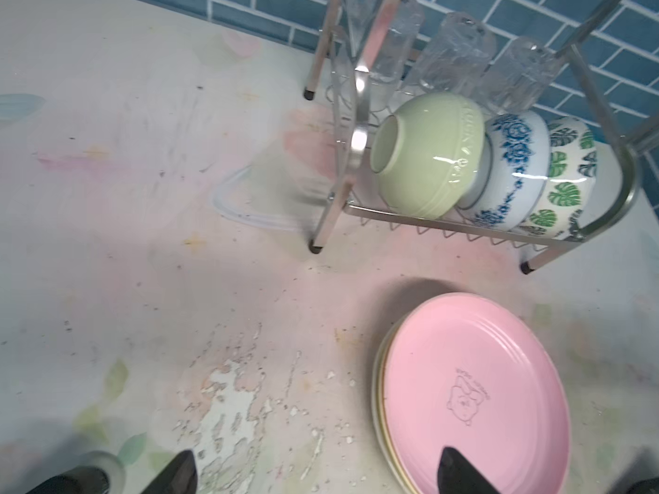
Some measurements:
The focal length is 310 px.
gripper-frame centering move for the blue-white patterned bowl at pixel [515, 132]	Right by 7.7 inches and up by 2.8 inches
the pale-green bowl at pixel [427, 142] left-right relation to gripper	Right
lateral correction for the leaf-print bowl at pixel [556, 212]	Right by 10.2 inches
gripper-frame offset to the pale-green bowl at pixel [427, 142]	Right by 4.0 inches, up by 2.6 inches and forward by 9.1 inches
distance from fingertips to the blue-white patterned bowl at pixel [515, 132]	13.2 inches
